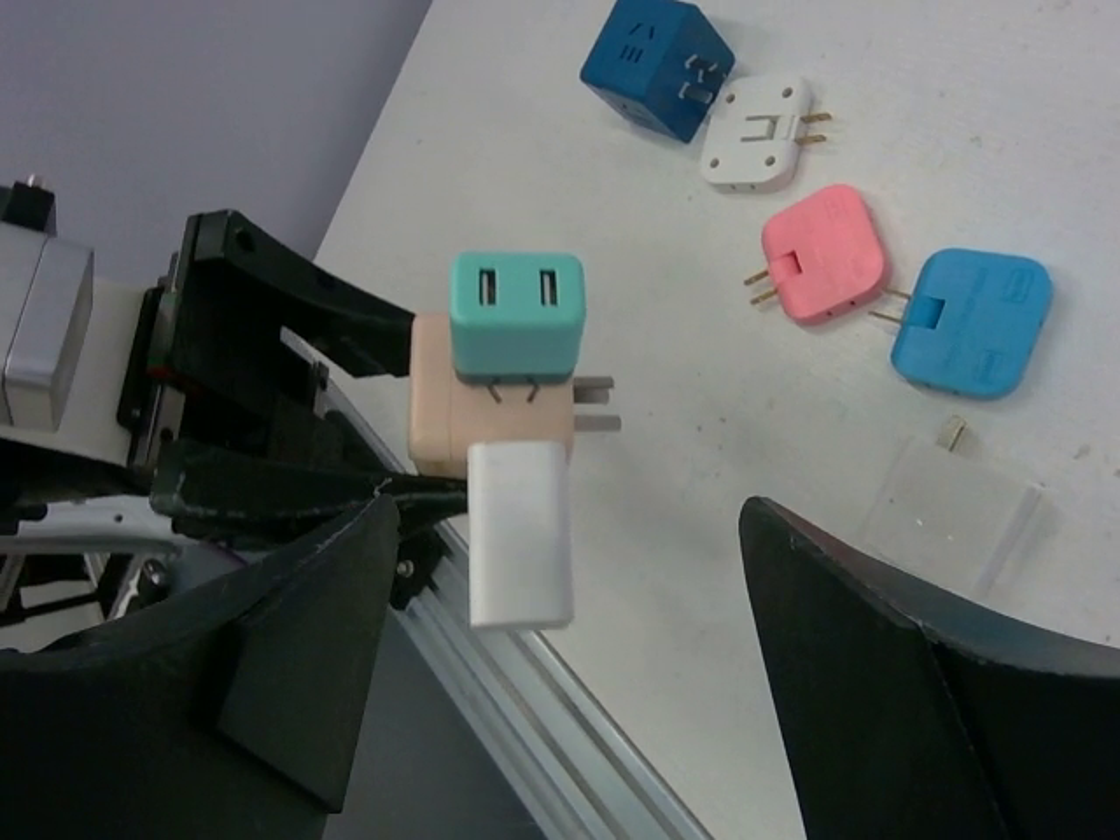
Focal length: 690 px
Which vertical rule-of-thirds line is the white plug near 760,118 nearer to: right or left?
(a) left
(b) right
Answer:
b
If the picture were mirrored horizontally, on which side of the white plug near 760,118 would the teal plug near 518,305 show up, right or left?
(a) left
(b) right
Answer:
b
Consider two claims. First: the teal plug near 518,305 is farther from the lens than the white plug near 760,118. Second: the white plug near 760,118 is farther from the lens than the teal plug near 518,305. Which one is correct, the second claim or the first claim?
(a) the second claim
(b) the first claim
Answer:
a
